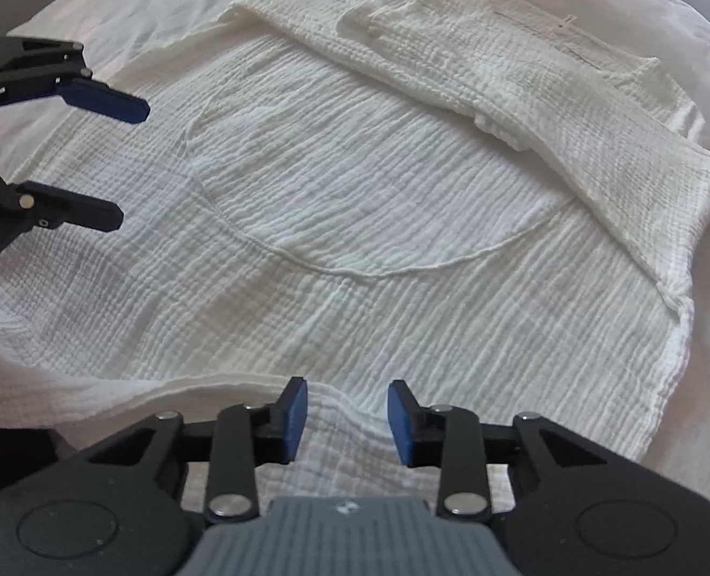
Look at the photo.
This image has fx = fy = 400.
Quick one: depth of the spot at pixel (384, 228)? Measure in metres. Close to 0.223 m.
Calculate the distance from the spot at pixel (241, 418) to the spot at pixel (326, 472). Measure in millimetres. About 104 mm apart.
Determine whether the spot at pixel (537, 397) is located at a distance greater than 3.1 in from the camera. Yes
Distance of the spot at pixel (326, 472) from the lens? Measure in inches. Maybe 6.9 in.
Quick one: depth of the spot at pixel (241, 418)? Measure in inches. Close to 3.5 in.
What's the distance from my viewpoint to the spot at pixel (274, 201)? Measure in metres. Its depth is about 0.230 m.
